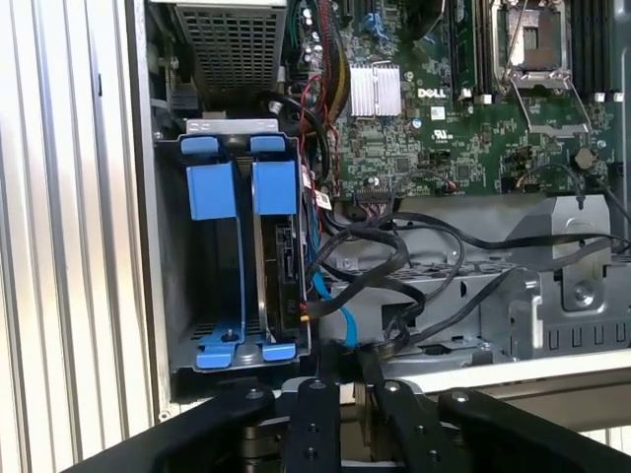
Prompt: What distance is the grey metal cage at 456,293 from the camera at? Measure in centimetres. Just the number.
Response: 27.3

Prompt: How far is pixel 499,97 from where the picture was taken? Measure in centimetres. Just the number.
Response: 35.8

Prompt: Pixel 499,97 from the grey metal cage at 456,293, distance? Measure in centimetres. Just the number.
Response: 20.3

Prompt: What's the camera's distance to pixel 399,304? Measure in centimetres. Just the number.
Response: 26.7

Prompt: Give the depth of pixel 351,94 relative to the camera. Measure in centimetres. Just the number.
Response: 33.0

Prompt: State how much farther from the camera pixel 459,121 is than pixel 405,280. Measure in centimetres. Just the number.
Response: 7.6

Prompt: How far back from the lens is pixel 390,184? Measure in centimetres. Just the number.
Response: 34.6

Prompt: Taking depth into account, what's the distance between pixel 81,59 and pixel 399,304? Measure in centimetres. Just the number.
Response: 32.1

